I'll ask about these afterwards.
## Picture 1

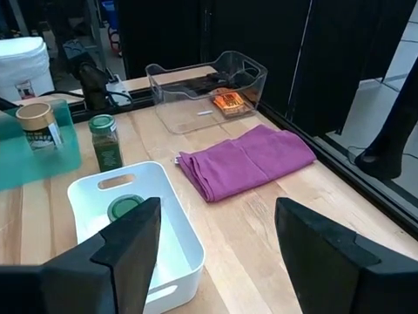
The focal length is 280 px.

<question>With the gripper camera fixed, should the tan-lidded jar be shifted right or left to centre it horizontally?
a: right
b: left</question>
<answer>a</answer>
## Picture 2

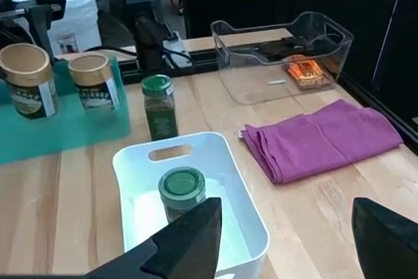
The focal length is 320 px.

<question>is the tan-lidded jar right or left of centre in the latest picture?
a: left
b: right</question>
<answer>a</answer>
